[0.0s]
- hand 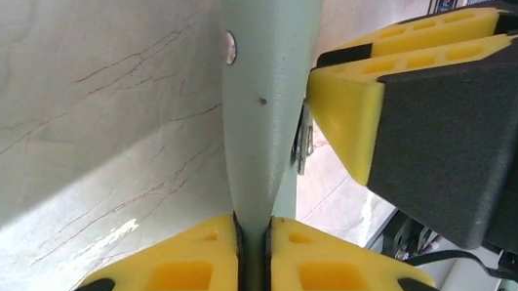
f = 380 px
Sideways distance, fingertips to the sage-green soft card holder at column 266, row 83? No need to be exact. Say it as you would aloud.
right: two millimetres
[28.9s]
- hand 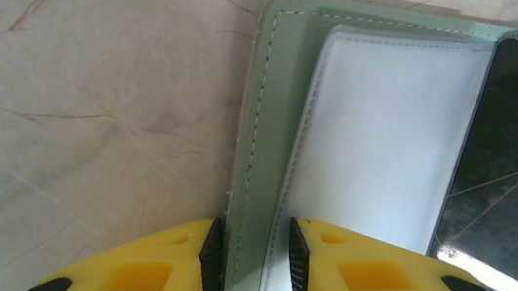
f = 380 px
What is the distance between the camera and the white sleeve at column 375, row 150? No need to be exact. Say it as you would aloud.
ninety-six millimetres
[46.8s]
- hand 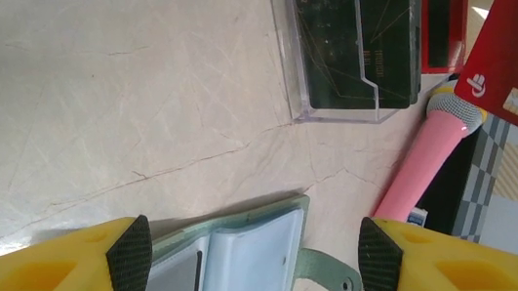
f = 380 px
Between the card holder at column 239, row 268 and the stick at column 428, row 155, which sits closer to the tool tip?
the card holder
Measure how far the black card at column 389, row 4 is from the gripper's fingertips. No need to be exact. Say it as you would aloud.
one hundred thirty-four millimetres
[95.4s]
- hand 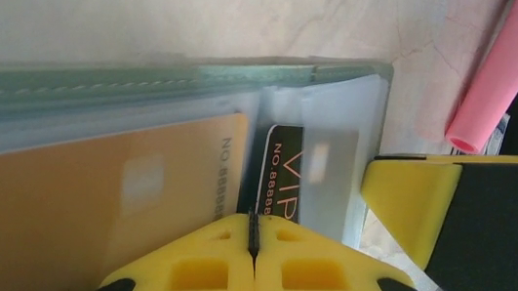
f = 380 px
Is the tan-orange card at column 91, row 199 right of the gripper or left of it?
left
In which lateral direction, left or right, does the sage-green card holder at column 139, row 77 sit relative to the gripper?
left
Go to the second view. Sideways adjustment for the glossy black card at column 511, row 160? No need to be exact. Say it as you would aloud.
right: seventy millimetres
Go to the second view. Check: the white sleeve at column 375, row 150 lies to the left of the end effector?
no
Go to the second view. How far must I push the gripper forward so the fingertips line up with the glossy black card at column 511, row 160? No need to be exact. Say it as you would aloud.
seventeen millimetres
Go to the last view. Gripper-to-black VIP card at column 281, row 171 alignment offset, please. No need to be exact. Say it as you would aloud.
right: seven millimetres, then up: ten millimetres
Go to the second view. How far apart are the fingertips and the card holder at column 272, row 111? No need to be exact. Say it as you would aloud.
thirty-three millimetres
